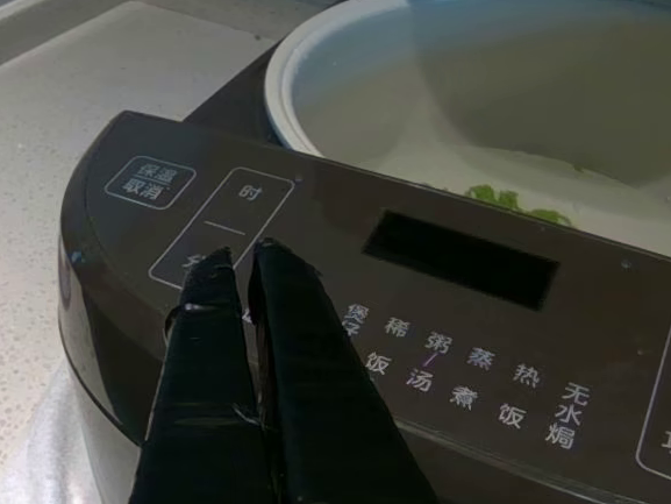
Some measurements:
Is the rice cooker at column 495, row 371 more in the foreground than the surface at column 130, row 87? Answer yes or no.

yes

